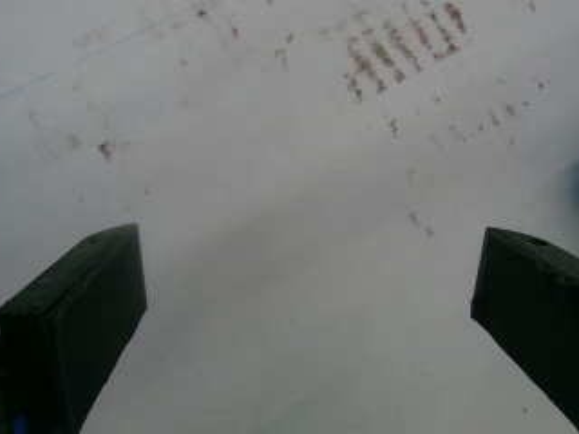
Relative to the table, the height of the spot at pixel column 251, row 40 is 0 centimeters.
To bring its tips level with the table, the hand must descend 7 centimeters.
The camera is 18 centimeters above the table.
